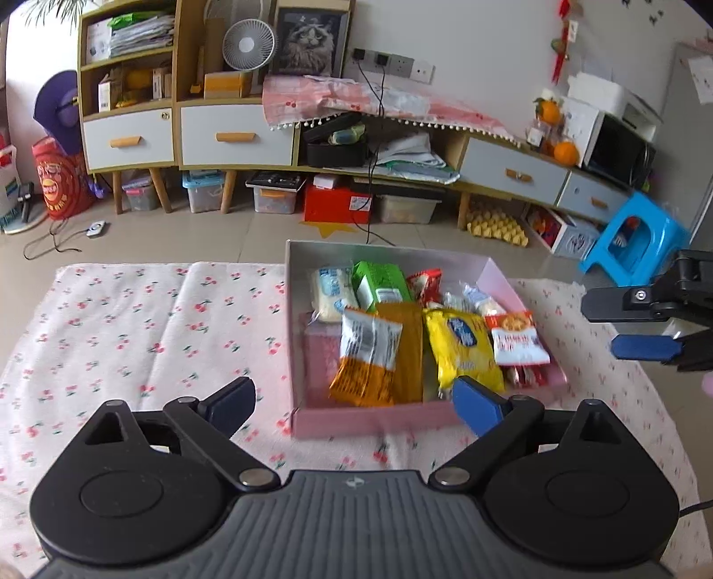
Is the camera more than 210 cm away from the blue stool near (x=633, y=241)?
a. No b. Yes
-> a.
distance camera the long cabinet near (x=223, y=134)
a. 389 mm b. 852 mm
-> b.
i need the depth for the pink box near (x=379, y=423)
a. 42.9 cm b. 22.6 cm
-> b.
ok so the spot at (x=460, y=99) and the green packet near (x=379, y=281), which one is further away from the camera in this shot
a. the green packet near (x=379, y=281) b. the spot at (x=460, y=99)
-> b.
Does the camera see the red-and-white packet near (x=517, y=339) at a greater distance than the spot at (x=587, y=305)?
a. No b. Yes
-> b.
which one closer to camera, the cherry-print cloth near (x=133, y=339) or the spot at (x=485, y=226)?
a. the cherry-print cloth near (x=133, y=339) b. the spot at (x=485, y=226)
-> a.
